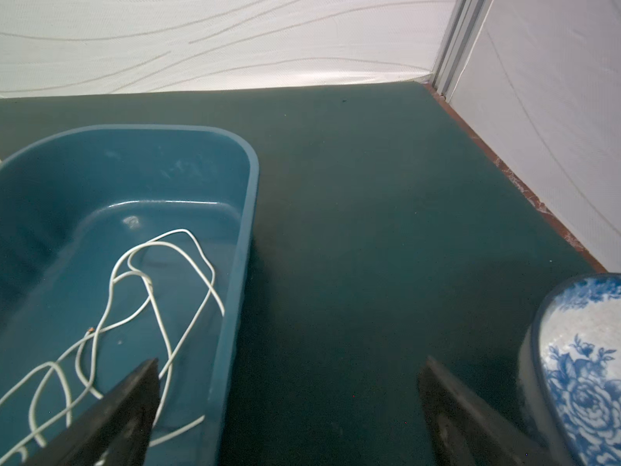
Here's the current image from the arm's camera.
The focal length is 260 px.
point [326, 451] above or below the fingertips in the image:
Below.
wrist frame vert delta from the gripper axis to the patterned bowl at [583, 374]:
Down 4 cm.
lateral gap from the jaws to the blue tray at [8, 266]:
Left 18 cm.
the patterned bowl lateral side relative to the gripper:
Right.
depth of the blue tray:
17 cm.
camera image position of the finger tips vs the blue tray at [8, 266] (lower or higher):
Lower.
